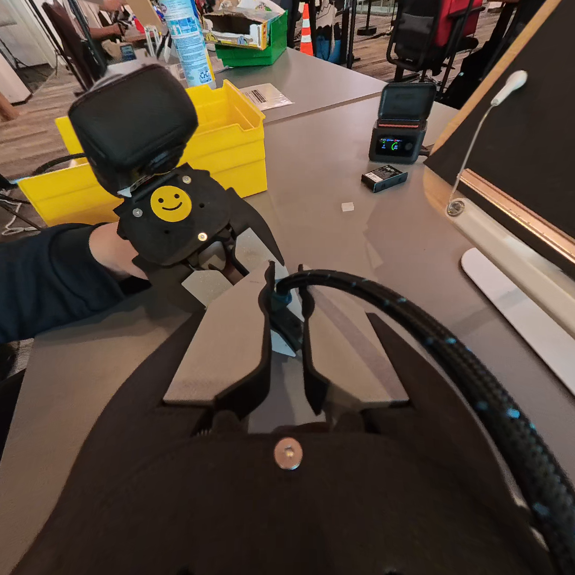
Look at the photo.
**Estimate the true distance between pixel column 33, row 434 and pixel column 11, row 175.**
3500 mm

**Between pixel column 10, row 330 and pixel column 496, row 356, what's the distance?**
461 mm

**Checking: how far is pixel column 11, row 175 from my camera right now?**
2352 mm

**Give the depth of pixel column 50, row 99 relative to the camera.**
3939 mm

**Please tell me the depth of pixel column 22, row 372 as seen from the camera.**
444 mm

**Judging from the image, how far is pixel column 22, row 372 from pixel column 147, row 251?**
521 mm

